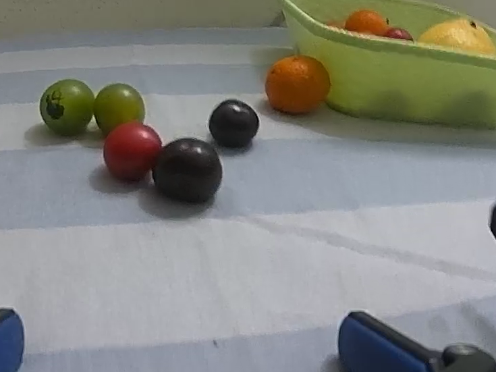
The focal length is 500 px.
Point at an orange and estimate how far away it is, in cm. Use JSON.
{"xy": [297, 82], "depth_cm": 27.5}
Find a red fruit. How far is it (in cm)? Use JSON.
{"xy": [132, 146], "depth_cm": 21.4}
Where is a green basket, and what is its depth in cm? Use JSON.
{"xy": [391, 79], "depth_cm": 26.9}
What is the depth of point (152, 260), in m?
0.184
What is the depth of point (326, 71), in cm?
28.4
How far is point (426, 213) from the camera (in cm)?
21.3
